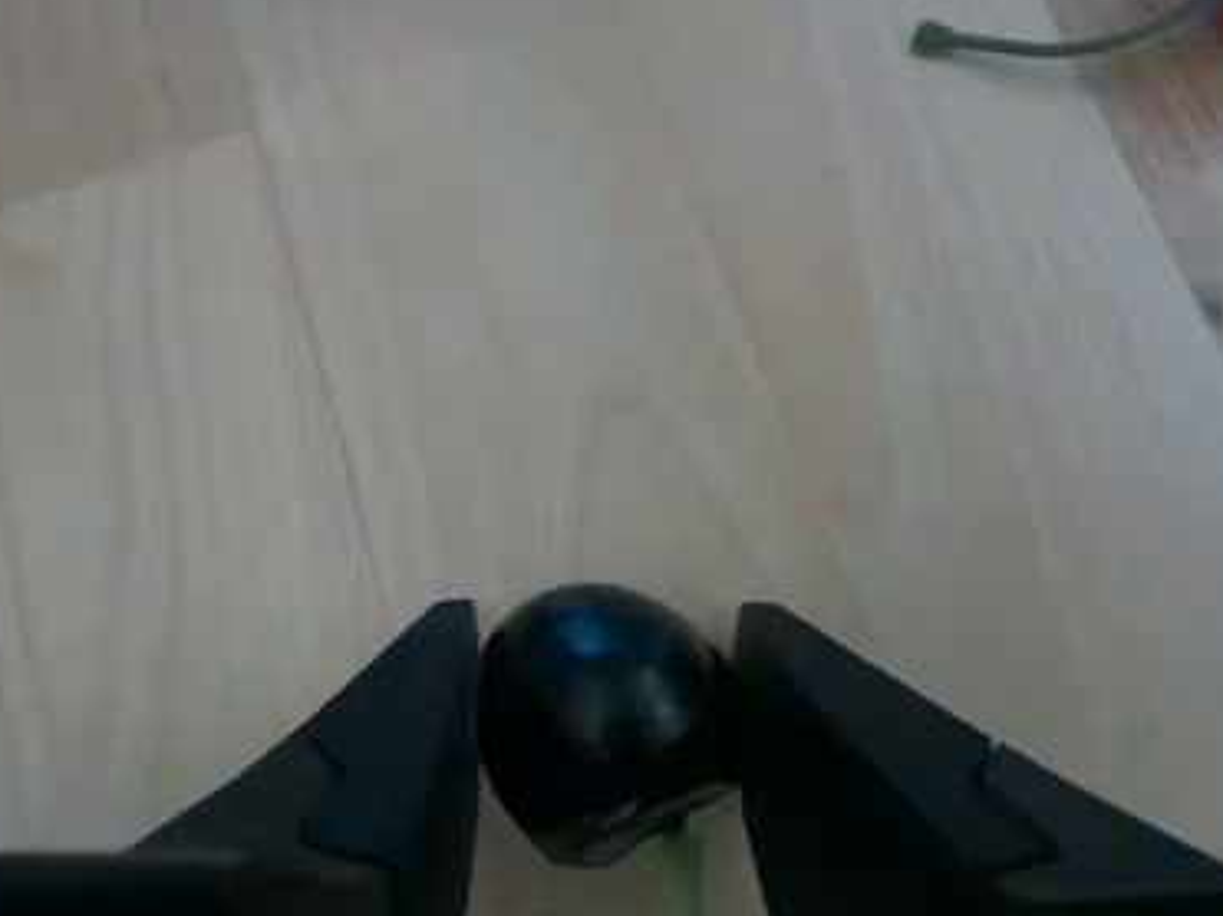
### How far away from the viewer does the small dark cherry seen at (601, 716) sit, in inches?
3.5 inches

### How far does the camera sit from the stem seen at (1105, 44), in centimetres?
12.2 centimetres

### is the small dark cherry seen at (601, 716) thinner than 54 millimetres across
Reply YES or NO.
YES

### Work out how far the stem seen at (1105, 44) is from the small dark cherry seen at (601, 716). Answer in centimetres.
9.9 centimetres

